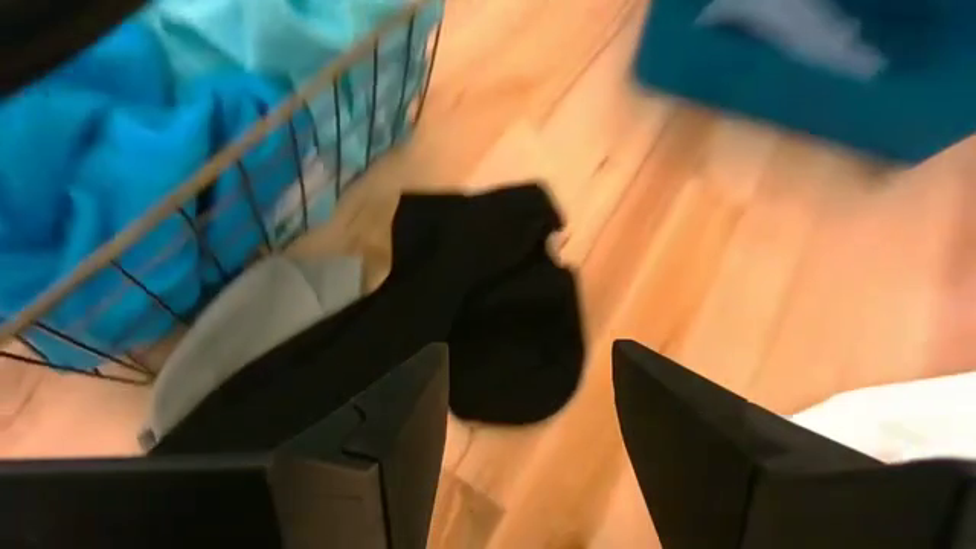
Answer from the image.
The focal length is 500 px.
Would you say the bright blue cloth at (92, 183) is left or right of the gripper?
left
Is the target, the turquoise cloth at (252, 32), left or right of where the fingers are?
left
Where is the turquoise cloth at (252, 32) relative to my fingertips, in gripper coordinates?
left by 11.4 cm, up by 8.4 cm and forward by 13.9 cm
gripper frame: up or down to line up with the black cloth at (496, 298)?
down
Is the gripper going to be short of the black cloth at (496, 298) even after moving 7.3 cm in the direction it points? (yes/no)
yes
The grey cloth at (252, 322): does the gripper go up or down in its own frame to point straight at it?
down
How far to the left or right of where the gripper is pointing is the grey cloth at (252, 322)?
left by 13.3 cm
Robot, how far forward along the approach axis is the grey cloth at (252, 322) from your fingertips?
13.2 cm
